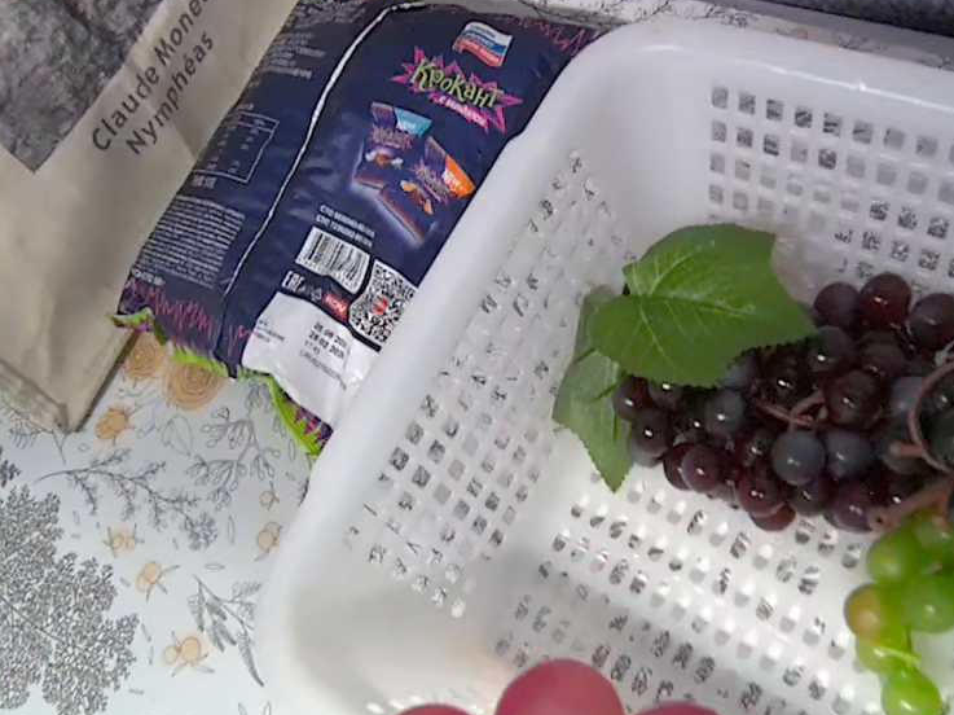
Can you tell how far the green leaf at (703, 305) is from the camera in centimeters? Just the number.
32.0
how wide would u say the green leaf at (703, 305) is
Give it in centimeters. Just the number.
6.6
